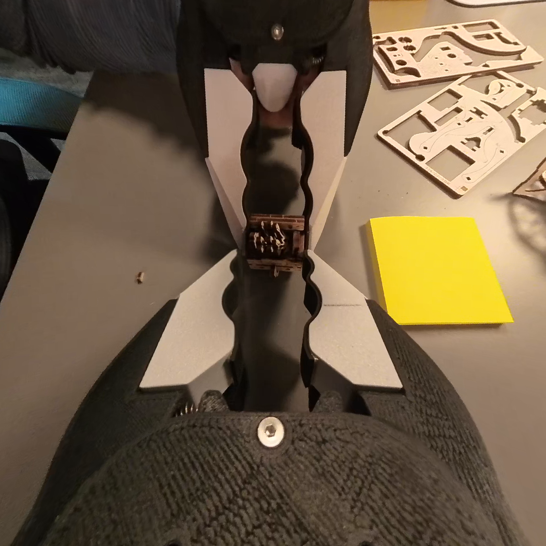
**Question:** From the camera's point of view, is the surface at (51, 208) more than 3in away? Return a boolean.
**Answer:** true

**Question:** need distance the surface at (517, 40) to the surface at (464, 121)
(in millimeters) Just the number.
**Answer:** 153

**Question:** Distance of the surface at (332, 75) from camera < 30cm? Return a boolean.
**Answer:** true

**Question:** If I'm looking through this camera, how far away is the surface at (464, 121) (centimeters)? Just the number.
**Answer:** 21

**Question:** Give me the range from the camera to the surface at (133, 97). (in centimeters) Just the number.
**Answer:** 23

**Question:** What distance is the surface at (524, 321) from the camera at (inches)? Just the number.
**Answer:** 6

